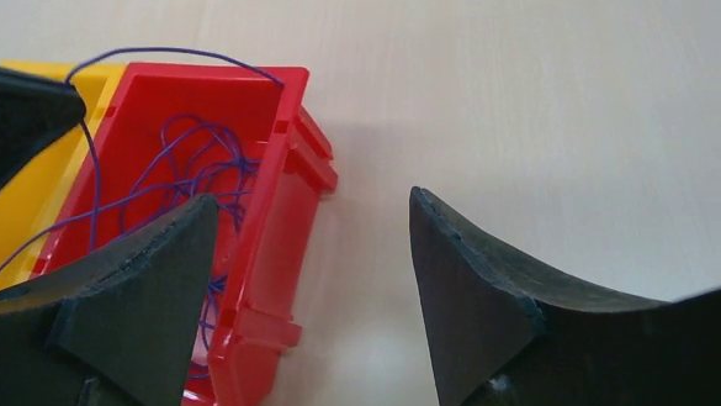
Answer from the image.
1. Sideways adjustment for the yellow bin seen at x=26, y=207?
Left by 0.212 m.
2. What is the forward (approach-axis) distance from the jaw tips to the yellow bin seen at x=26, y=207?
0.106 m.
